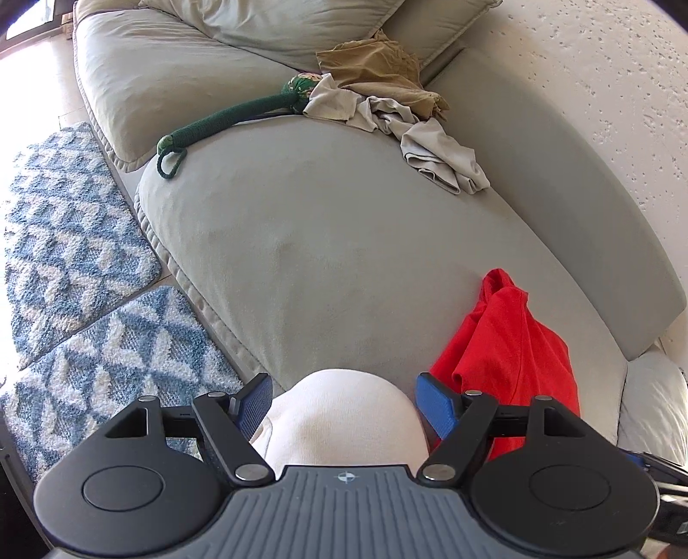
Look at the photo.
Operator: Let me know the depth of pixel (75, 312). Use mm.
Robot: roughly 451 millimetres
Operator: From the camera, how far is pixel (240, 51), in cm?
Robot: roughly 51 centimetres
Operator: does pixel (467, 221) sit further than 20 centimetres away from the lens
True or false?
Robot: true
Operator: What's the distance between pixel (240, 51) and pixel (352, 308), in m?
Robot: roughly 0.66 metres
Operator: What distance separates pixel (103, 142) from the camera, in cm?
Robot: roughly 36 centimetres
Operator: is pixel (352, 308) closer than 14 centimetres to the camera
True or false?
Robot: false
